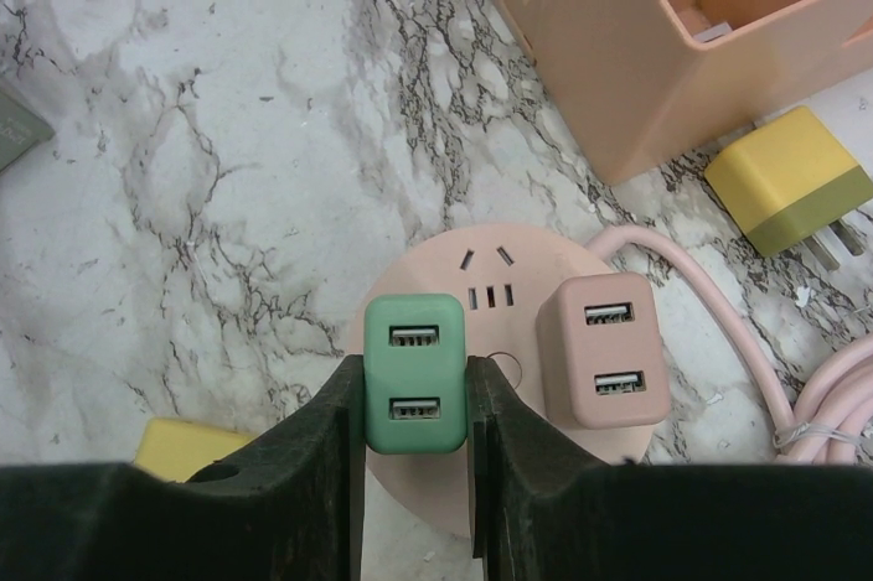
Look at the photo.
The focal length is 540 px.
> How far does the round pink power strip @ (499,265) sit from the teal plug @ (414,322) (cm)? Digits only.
5.9
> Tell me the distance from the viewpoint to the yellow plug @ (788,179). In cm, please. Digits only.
19.7
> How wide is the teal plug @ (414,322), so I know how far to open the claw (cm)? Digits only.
2.4
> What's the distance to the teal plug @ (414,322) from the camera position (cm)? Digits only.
13.5
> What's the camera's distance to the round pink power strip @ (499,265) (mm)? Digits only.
185
